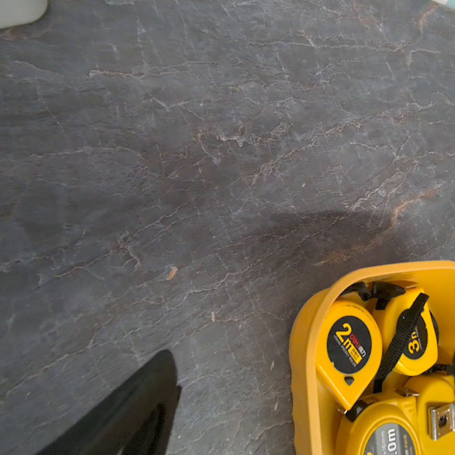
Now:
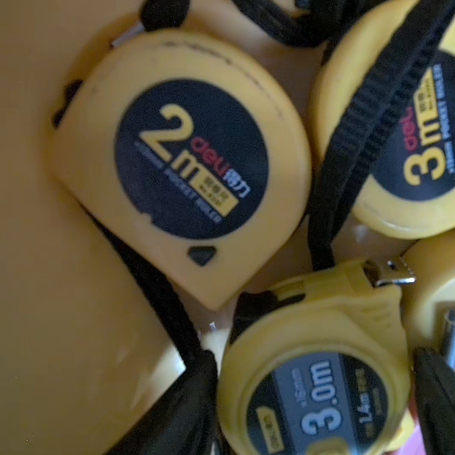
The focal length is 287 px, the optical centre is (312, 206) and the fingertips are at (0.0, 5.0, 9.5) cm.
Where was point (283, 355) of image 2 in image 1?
[378, 424]
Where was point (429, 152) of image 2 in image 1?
[414, 341]
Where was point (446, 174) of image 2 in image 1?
[419, 350]
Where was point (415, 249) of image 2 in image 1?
[409, 381]
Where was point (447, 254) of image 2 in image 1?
[424, 384]
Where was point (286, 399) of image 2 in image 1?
[378, 449]
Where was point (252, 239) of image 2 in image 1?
[364, 372]
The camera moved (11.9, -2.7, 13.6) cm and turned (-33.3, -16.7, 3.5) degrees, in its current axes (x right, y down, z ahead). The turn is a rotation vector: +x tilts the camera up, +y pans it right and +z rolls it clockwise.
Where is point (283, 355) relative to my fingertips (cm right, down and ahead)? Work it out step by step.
In image 1: (378, 424)
Lens distortion: small
Without the rotation = (378, 424) rotated by (33.3, 16.7, -3.5) degrees = (459, 229)
Disparity in x = 459 - 283 = 176 px
Pixels from centre = 459 - 312 = 147 px
Depth = (focal length × move right - pixels from centre × move ahead) / disparity = (287 × 11.9 - 147 × 13.6) / 176 = (3415.3 - 1999.2) / 176 = 1416.1 / 176 = 8.0 cm
Right of the camera ≈ -0.8 cm
Down from the camera ≈ 3.9 cm
From the fingertips = (right, down, depth) - fingertips = (-0.8, 3.9, 8.0) - (0.0, 5.0, 9.5) = (-0.8, -1.1, -1.5) cm
Between the fingers? maybe
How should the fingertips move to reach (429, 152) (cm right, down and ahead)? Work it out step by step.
In image 1: (414, 341)
Lens distortion: small
Without the rotation = (414, 341) rotated by (33.3, 16.7, -3.5) degrees = (513, 161)
Disparity in x = 513 - 429 = 84 px
Pixels from centre = 513 - 312 = 201 px
Depth = (focal length × move right - pixels from centre × move ahead) / disparity = (287 × 11.9 - 201 × 13.6) / 84 = (3415.3 - 2733.6) / 84 = 681.7 / 84 = 8.1 cm
Right of the camera ≈ 3.3 cm
Down from the camera ≈ -1.4 cm
From the fingertips = (right, down, depth) - fingertips = (3.3, -1.4, 8.1) - (0.0, 5.0, 9.5) = (3.3, -6.4, -1.4) cm
Between the fingers? no
